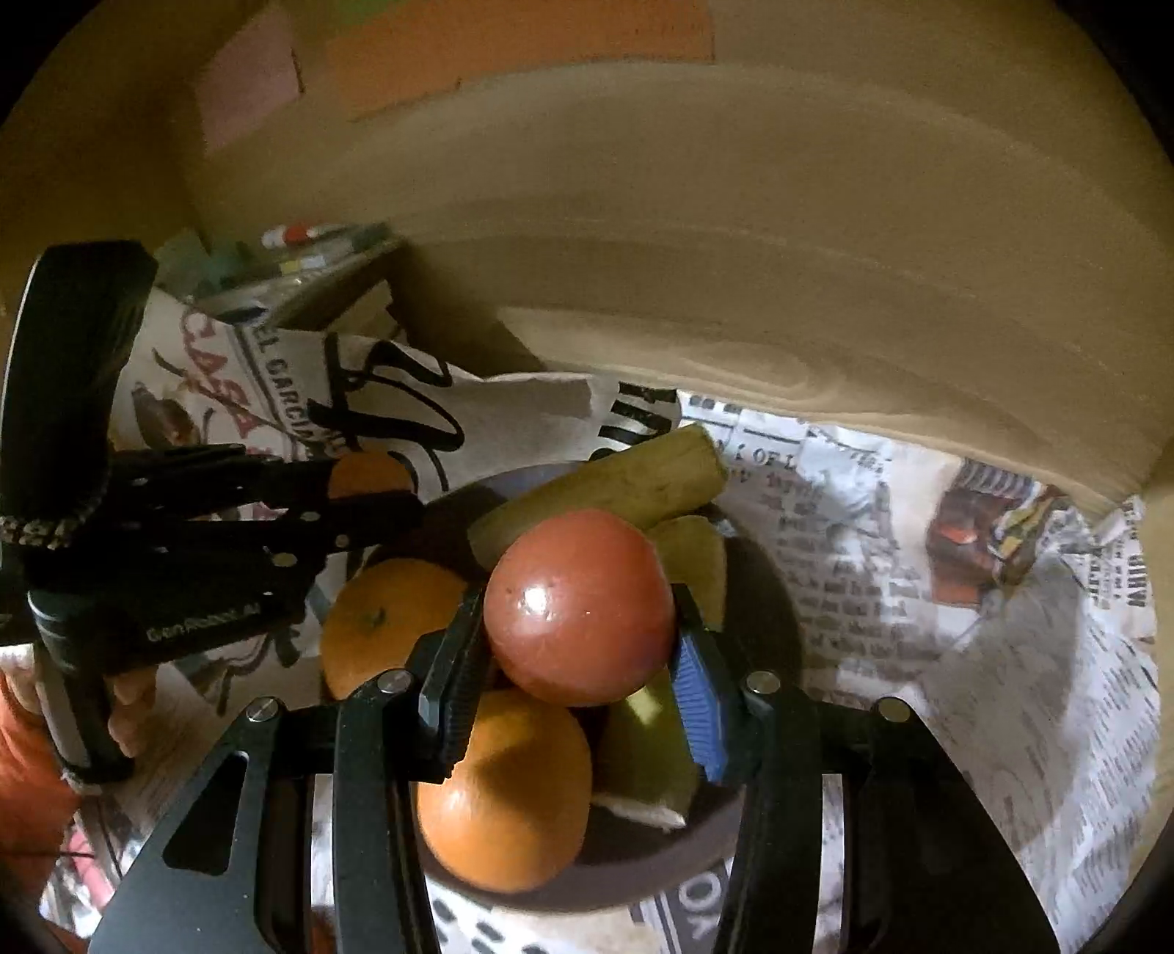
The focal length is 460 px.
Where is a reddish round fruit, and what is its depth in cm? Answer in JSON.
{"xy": [580, 614], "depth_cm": 8.8}
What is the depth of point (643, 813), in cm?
10.6
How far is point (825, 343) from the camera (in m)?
0.186
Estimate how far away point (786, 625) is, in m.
0.158
